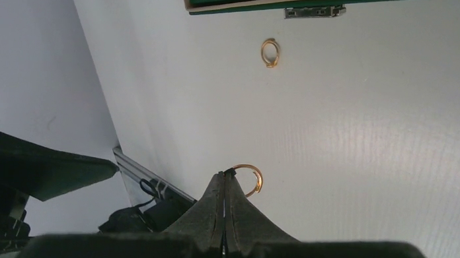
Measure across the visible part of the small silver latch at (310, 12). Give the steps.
Actual size ≈ 3.5 cm
Endpoints: (285, 14), (345, 10)
Apparent size = sqrt((345 - 285)^2 + (14 - 10)^2) = 60 px
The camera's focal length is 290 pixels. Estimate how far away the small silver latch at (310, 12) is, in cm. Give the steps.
Depth = focal length * actual size / apparent size = 290 * 3.5 / 60 = 16.9 cm
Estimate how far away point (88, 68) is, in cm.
67.2
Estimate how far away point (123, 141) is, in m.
0.687
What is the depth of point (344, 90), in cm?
22.6
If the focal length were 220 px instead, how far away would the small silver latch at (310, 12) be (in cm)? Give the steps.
Depth = focal length * actual size / apparent size = 220 * 3.5 / 60 = 12.8 cm
